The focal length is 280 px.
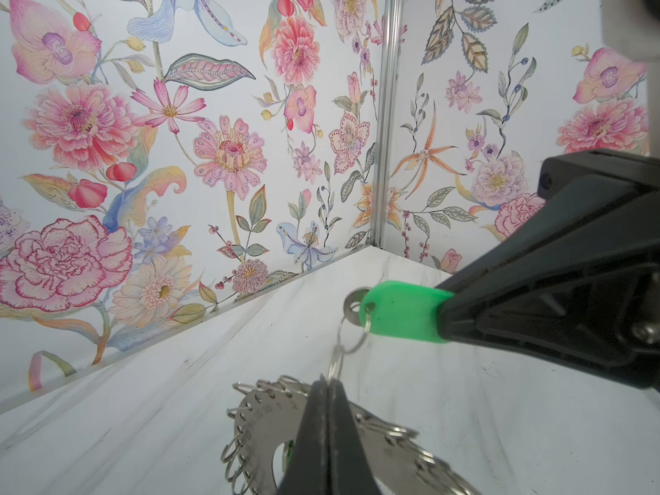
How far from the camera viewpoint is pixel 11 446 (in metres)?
0.331

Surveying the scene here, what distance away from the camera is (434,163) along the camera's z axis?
0.770 meters

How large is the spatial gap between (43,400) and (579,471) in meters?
0.682

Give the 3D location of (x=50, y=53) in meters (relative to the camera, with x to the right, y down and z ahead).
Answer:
(-0.355, -0.230, 0.342)

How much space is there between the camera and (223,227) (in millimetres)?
568

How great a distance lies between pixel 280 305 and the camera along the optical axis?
1.965 feet

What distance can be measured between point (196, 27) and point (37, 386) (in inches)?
22.98

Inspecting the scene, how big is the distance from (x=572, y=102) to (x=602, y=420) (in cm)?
53.0

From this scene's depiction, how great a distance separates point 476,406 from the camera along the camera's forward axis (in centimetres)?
39.0

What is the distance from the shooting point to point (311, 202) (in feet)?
2.369

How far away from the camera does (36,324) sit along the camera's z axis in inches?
15.83

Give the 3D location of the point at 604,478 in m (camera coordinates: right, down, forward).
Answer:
(0.301, 0.237, 0.315)

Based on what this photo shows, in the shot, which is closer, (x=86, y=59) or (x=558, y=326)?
(x=558, y=326)

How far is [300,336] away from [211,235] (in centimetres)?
25.7

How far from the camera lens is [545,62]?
563mm

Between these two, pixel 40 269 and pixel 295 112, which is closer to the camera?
pixel 40 269

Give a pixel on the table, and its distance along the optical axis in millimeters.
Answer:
[107, 428], 353 millimeters

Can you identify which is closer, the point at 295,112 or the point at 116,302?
the point at 116,302
